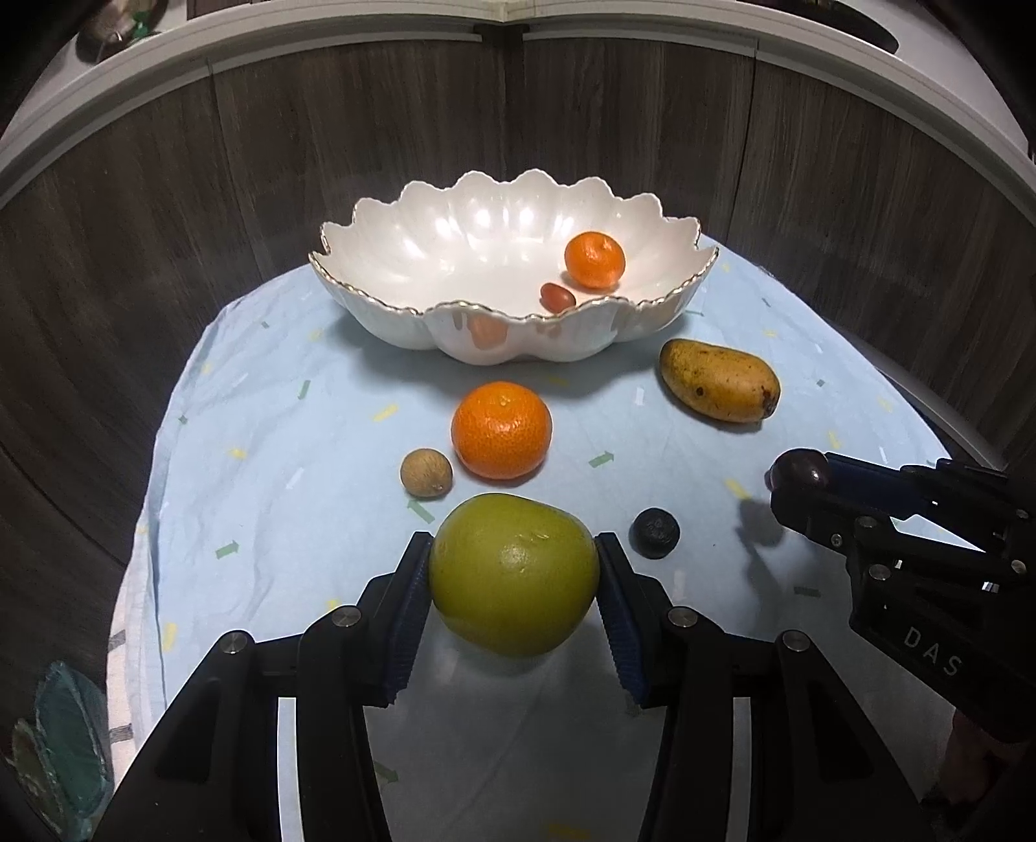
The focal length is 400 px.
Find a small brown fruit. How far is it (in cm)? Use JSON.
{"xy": [424, 474], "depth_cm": 16.6}
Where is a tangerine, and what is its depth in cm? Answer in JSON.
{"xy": [595, 260], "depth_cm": 26.2}
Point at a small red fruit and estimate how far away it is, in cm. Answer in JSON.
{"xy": [558, 296], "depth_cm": 25.6}
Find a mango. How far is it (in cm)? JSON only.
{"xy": [719, 379], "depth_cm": 18.7}
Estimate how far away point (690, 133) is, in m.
0.351
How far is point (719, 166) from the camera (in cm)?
35.8
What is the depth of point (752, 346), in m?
0.251
